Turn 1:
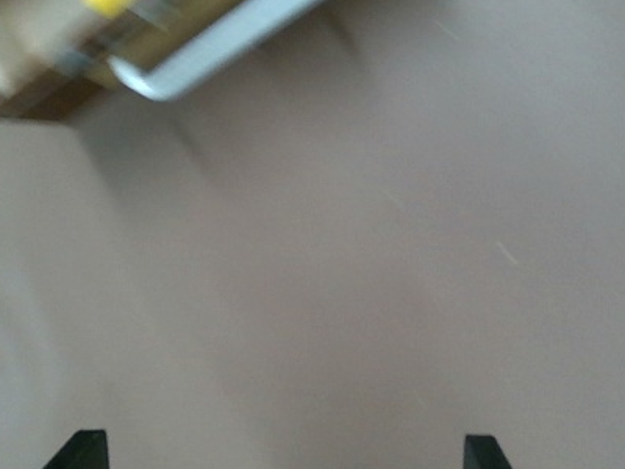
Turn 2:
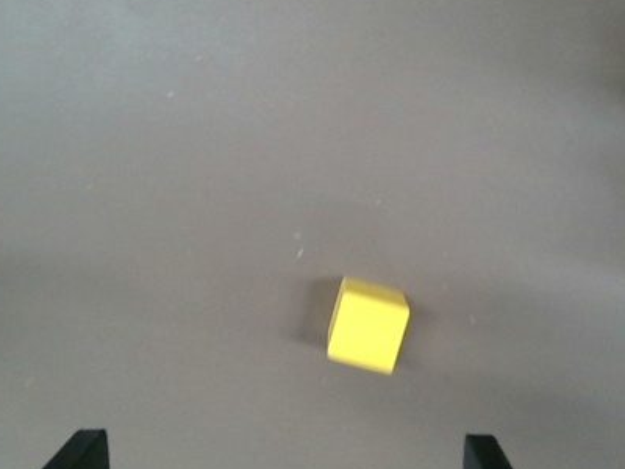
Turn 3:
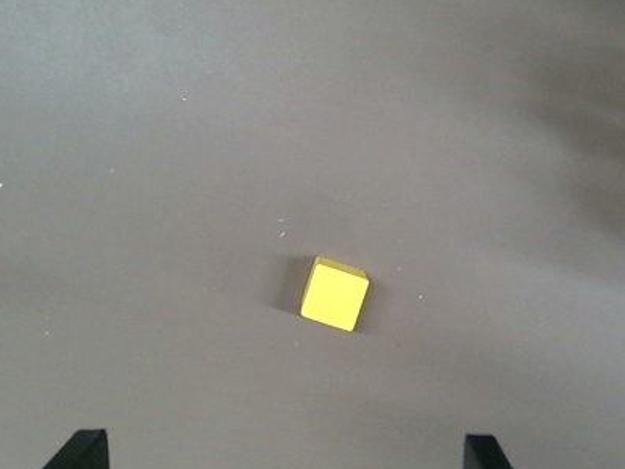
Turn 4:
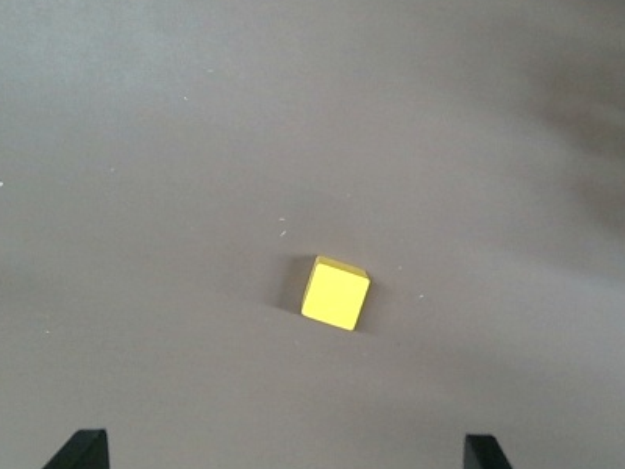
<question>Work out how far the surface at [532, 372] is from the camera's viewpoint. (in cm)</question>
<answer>59.7 cm</answer>
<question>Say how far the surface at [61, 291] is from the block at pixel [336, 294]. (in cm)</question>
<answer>26.7 cm</answer>
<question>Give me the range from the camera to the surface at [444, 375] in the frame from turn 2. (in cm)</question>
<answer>48.8 cm</answer>
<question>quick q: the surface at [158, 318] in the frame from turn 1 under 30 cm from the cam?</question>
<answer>no</answer>
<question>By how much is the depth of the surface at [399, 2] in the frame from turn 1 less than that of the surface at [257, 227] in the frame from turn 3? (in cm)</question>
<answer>8.3 cm</answer>
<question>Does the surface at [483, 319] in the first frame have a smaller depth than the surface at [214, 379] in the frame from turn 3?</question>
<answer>yes</answer>
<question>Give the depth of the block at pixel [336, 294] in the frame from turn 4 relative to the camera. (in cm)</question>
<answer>53.7 cm</answer>
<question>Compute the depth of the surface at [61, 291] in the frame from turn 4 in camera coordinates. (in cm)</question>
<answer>58.7 cm</answer>
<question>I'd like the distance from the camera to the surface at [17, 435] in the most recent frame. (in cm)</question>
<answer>60.4 cm</answer>
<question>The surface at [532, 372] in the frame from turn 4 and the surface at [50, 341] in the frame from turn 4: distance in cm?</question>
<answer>47.4 cm</answer>
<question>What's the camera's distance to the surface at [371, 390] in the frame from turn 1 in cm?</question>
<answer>53.5 cm</answer>
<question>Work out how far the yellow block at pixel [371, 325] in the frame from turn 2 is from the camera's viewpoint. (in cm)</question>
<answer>43.2 cm</answer>
